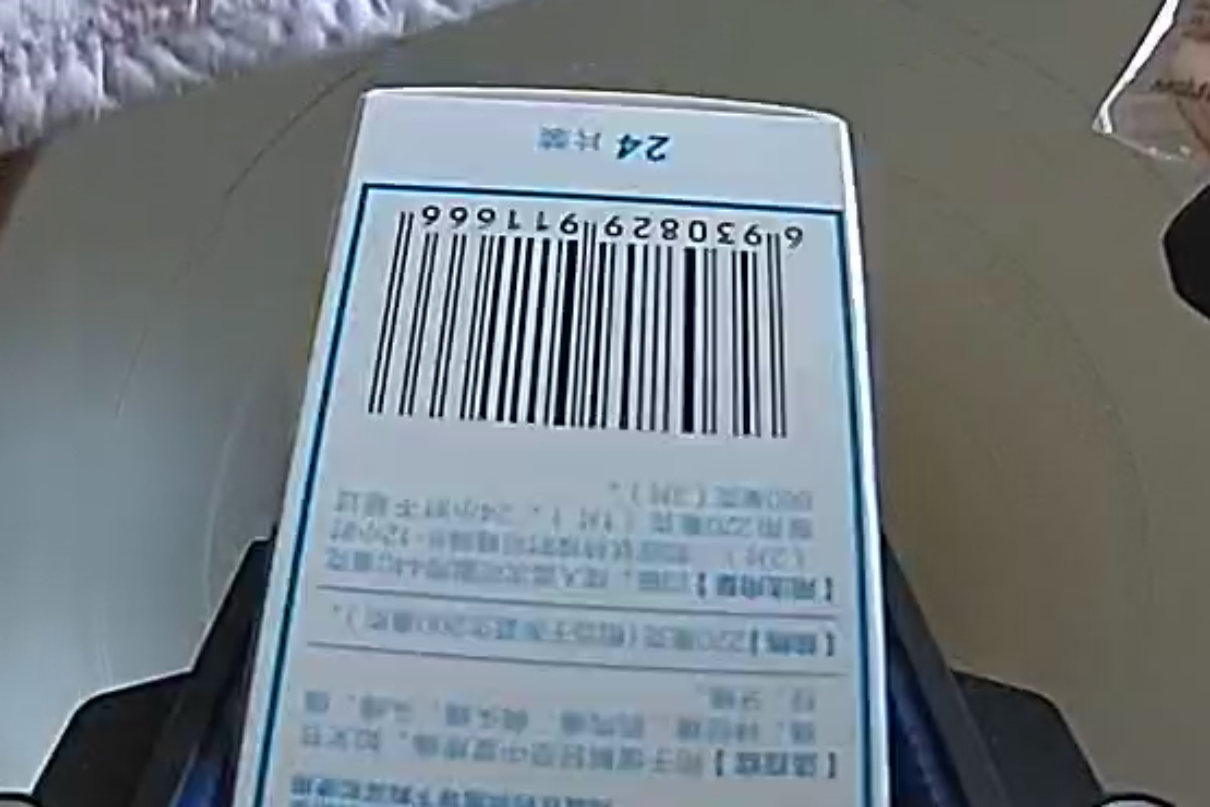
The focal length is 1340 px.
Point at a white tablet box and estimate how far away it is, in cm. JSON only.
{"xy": [563, 707], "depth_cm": 8.5}
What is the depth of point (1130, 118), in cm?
12.6
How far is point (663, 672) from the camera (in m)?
0.09
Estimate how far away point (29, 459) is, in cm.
19.6
